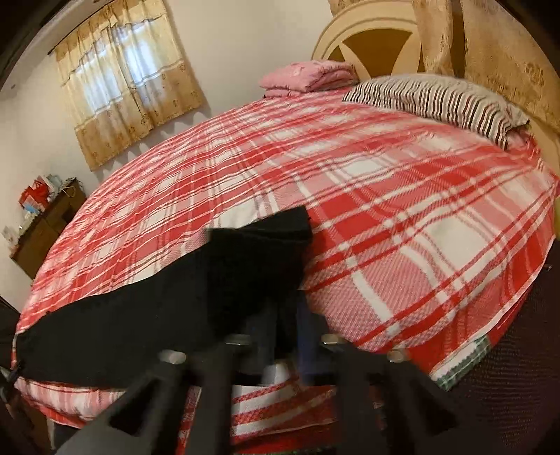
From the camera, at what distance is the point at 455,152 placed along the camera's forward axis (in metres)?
0.214

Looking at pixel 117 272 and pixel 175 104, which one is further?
pixel 175 104

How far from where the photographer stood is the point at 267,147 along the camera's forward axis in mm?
465

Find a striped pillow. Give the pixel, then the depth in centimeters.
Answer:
(438, 105), 35.4 centimeters

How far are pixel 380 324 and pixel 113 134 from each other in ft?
8.561

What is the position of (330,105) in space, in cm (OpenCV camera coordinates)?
(17.2, -47.5, 63.5)

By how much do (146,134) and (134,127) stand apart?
6.62 inches

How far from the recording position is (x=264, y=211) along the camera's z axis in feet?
0.798

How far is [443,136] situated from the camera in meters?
0.270

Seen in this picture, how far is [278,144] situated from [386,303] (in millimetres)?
444

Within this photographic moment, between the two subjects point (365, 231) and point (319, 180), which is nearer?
point (365, 231)

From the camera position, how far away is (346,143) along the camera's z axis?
357 millimetres

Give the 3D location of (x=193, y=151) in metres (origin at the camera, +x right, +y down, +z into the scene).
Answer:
(-0.306, -0.312, 0.659)

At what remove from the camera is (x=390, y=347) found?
0.094m

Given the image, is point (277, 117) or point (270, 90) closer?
point (277, 117)

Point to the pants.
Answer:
[175,308]

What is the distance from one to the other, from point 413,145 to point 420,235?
0.223 m

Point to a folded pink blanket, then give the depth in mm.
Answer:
(308, 77), 863 mm

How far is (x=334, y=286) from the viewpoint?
13.2 cm

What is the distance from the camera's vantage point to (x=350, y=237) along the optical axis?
0.516 feet
